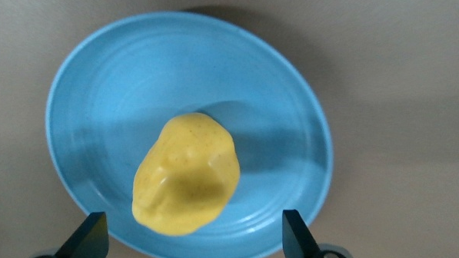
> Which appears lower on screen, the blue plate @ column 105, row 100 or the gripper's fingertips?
The gripper's fingertips.
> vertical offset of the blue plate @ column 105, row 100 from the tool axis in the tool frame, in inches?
2.3 in up.
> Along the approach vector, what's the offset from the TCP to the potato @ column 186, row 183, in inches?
About 1.0 in.
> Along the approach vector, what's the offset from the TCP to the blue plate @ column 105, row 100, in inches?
About 2.4 in.
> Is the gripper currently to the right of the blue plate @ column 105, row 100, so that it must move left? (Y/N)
Y.
